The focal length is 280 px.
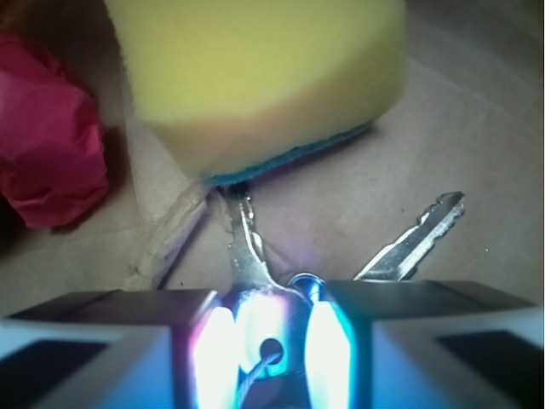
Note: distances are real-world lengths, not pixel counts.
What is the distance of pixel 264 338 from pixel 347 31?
68 millimetres

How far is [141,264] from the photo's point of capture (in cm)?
6.6

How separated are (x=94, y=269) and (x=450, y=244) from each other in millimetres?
89

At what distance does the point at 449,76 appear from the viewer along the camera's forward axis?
6.7 centimetres

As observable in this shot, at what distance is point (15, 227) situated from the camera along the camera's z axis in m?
0.075

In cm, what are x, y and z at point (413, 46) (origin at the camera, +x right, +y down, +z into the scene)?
(4.0, -4.2, 6.9)

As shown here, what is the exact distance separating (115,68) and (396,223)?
0.087 meters

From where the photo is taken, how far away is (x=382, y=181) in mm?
69

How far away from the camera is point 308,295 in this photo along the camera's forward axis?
0.069 m

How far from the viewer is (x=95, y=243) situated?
0.236 feet

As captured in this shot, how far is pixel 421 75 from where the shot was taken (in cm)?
6.9

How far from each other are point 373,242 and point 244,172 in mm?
35

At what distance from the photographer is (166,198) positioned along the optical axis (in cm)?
7.2

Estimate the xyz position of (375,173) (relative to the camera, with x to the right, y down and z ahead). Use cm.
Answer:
(2.9, -0.9, 6.9)

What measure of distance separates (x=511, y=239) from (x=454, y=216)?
0.015 meters

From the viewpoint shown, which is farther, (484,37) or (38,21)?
(38,21)

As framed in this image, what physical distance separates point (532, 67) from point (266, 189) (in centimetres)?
7.5

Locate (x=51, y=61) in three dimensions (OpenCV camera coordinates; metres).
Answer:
(-0.048, -0.034, 0.060)

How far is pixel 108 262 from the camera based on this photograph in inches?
2.79
